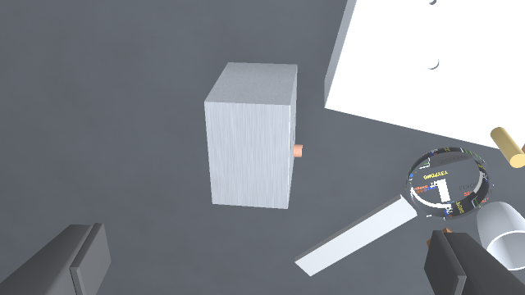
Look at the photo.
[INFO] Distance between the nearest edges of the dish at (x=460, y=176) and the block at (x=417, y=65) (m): 0.030
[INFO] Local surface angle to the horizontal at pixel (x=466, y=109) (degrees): 0
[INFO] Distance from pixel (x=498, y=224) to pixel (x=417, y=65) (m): 0.200
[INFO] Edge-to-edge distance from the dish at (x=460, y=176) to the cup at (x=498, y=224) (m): 0.014
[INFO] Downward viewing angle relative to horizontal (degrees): 60
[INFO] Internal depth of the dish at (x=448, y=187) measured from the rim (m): 0.016
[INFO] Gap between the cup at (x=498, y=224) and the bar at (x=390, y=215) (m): 0.061
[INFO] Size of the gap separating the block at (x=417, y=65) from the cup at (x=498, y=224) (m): 0.091
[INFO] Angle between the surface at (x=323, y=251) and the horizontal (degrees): 0
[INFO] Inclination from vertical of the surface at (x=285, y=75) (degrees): 0
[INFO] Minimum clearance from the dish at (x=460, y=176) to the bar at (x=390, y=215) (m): 0.008
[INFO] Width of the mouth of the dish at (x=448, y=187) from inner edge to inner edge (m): 0.075
